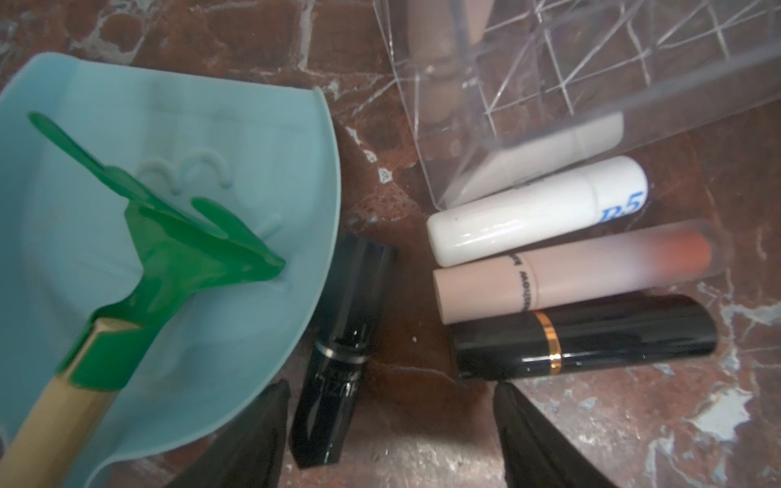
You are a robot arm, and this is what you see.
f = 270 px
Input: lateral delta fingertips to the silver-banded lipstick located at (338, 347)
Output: 1.7 cm left, roughly.
